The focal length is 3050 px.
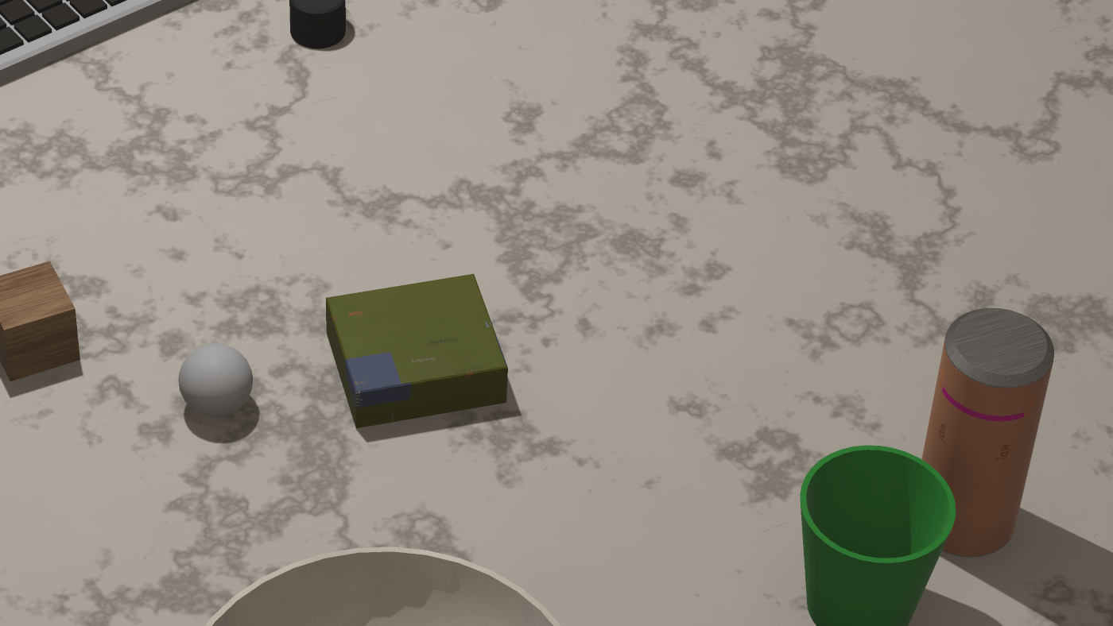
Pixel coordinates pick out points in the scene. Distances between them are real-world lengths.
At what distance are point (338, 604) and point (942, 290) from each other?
1.369 ft

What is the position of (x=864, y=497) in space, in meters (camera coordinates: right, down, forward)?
(0.153, 0.092, 1.511)

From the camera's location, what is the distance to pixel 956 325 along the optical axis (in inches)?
58.16

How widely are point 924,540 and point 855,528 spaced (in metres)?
0.039

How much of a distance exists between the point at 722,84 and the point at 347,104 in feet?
0.726

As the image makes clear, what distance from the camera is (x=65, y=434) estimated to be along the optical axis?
1582 mm

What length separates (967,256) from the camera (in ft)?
5.593

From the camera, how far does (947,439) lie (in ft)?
4.906

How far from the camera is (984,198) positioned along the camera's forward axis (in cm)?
173.9

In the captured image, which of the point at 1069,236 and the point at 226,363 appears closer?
the point at 226,363

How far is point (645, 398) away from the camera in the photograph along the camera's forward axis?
1.618 metres

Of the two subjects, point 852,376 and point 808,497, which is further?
point 852,376

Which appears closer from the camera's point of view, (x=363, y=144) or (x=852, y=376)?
(x=852, y=376)

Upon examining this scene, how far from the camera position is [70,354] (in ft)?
5.293

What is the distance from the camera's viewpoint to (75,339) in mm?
1607

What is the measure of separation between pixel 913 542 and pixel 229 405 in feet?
1.174

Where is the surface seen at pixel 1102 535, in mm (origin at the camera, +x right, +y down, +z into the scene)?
(280, 114, 1564)
